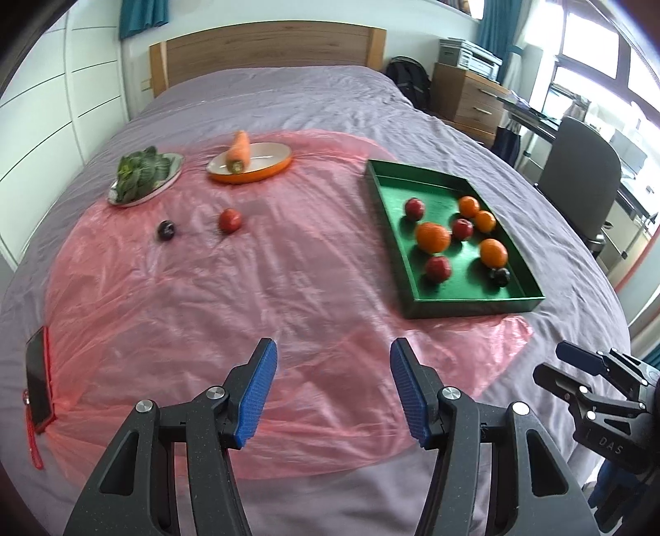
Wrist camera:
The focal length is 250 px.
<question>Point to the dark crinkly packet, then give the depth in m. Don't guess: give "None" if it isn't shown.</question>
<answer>None</answer>
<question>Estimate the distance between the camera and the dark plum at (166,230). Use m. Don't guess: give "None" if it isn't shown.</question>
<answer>The dark plum at (166,230) sits about 0.300 m away.</answer>
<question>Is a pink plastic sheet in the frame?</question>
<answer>Yes.</answer>
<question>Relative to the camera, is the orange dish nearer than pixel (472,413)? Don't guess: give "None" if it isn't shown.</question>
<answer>No.</answer>
